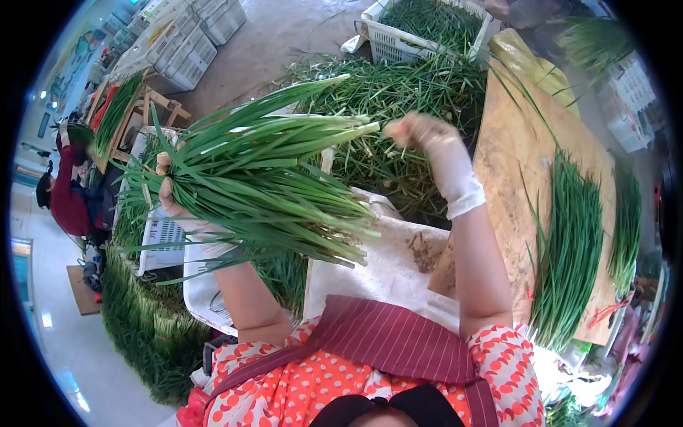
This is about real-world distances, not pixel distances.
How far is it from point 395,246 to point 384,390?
0.269m

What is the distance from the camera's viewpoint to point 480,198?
0.721ft

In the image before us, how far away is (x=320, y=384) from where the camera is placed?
16.7 cm

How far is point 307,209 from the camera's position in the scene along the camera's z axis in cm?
19.6

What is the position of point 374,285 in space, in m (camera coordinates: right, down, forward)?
(0.048, 0.115, 0.329)

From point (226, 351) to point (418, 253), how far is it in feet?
1.167

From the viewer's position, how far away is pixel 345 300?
0.287m

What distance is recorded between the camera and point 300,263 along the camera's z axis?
0.681 meters

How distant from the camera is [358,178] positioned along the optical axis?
63.5 centimetres

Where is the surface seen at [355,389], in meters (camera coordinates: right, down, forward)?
(0.011, 0.178, 0.166)

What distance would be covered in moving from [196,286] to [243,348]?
56.7 cm

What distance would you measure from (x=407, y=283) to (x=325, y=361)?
19.8 cm

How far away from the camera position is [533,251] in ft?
1.023

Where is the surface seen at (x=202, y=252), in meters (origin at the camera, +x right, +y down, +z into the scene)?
(-0.190, 0.053, 0.244)

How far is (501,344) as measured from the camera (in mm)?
167

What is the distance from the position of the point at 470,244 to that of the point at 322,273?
265 millimetres

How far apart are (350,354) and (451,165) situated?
238 mm

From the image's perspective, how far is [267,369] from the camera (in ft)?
0.596
